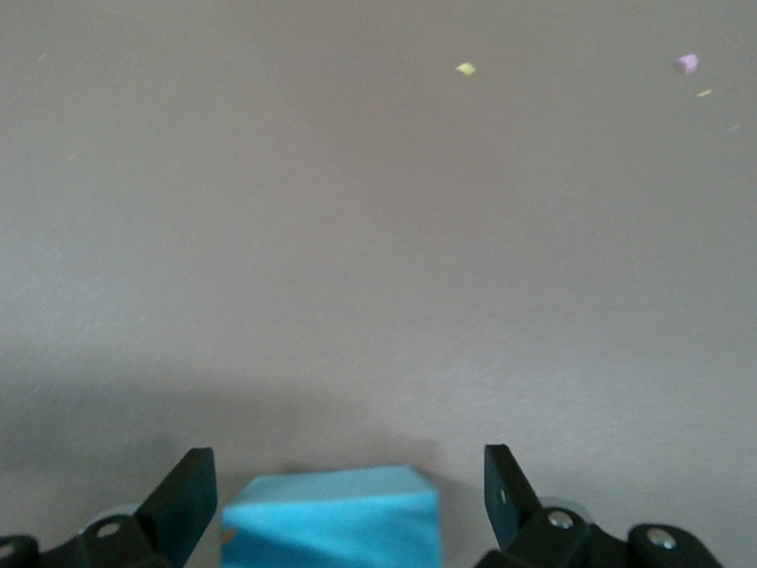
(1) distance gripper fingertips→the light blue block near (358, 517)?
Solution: 3.5 centimeters
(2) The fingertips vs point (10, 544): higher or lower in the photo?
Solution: higher
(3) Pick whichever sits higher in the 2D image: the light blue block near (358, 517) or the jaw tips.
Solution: the jaw tips
